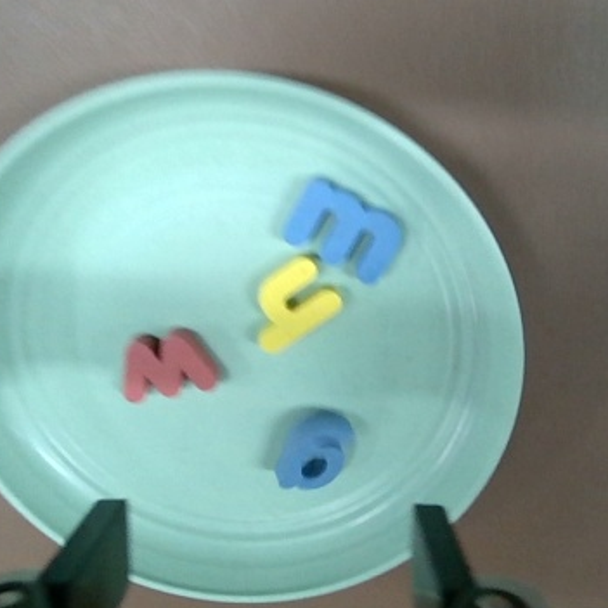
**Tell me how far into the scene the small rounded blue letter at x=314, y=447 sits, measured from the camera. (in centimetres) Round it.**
The camera is 25 cm from the small rounded blue letter at x=314, y=447.

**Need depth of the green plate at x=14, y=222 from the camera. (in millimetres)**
I'd say 225 mm.

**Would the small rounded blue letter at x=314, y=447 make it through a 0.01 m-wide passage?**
No

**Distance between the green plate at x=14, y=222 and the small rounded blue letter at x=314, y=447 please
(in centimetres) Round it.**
Straight line: 13 cm.

